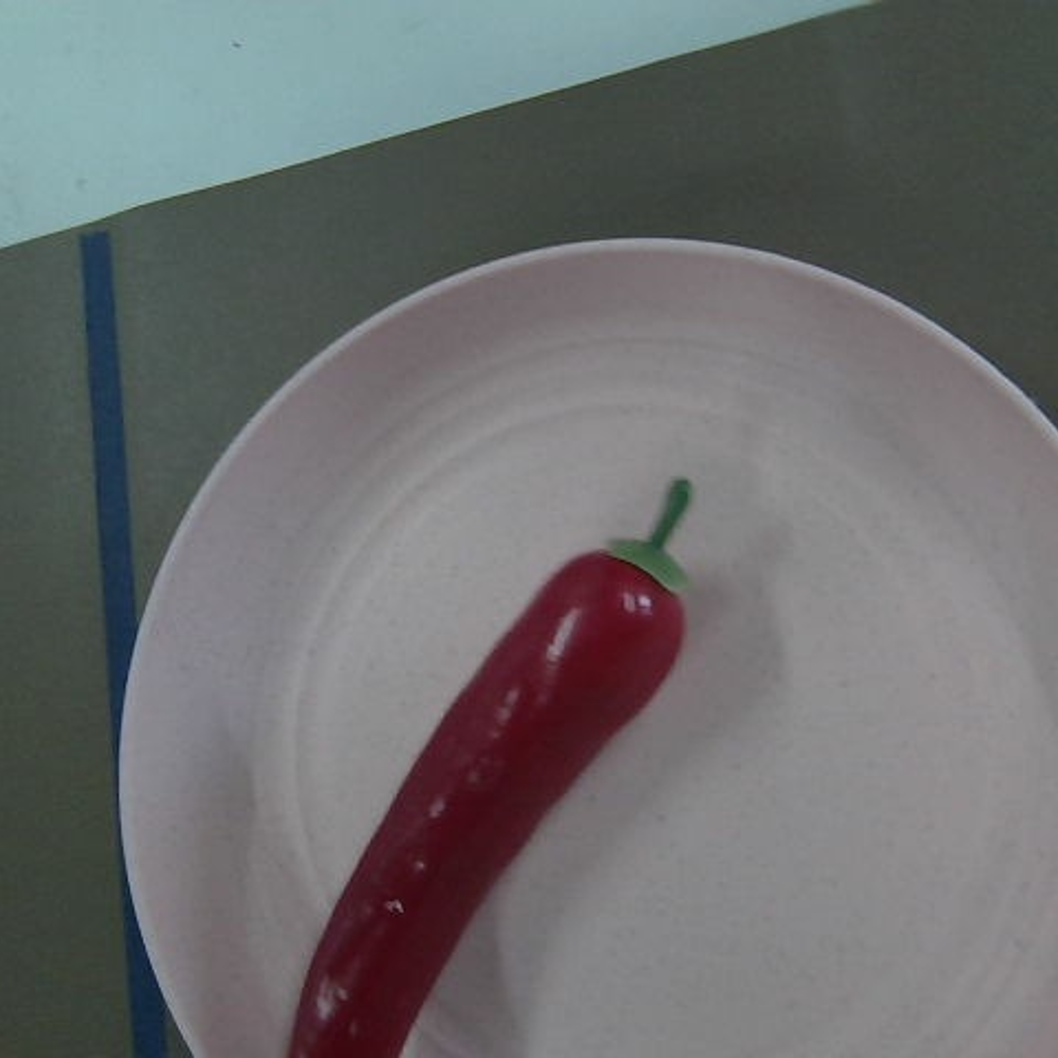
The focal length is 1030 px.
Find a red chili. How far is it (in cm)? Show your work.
Position in the image: (591, 649)
Endpoints: (435, 731), (547, 810)
Span in pixels = sqrt((547 - 435)^2 + (810 - 731)^2) = 137 px
True span ≈ 3.1 cm
Depth = focal length * true span / span in pixels = 1030 * 3.1 / 137 = 23.3 cm
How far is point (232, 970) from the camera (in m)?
0.24
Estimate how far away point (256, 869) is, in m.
0.25
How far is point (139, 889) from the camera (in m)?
0.23
